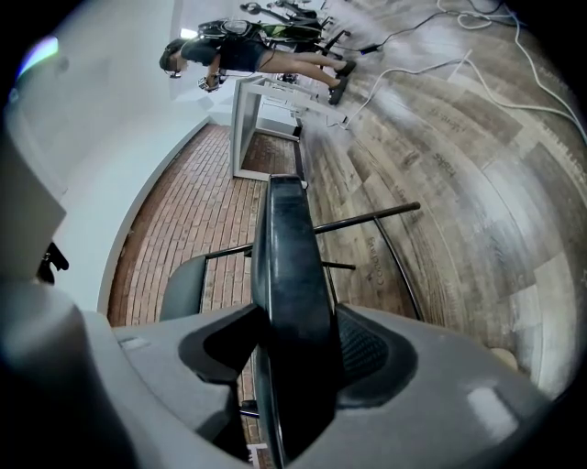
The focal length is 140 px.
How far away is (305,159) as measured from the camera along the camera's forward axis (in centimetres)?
150.9

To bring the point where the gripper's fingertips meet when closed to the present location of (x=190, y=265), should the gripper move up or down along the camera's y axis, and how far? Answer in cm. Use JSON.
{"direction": "down", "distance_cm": 3.9}

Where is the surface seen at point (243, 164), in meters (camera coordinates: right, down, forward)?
(-0.548, -0.758, 1.307)

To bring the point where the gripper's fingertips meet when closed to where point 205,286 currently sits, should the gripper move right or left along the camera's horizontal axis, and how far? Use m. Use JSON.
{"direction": "left", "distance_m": 0.533}

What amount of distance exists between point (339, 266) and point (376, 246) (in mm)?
194

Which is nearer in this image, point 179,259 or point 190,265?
point 190,265

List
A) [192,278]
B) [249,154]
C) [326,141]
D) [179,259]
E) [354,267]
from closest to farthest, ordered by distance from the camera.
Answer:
[192,278] < [354,267] < [179,259] < [326,141] < [249,154]

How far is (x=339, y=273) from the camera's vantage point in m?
0.751

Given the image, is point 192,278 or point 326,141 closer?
point 192,278

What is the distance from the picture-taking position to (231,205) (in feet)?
3.408

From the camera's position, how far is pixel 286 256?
0.110 m

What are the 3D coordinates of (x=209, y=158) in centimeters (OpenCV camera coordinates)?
(-91.3, -83.4, 121.4)

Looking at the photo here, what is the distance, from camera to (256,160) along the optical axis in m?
1.394

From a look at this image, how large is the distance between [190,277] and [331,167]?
105.2cm

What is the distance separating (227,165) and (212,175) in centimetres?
20.7

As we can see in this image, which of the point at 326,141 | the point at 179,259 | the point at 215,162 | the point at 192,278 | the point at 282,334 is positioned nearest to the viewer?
the point at 282,334

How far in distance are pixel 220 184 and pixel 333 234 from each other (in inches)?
40.81

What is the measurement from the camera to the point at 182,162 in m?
1.075

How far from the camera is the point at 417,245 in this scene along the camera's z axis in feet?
1.200

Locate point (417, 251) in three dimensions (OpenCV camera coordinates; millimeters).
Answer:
(396, 49, 363)

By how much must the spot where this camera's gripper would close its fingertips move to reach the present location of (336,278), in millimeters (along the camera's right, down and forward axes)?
(245, 197, 673)

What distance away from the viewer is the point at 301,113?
6.433ft

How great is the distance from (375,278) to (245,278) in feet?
2.383

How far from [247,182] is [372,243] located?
1149 millimetres

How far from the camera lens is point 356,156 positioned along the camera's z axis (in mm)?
689

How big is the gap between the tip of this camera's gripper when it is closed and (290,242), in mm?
49

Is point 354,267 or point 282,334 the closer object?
point 282,334
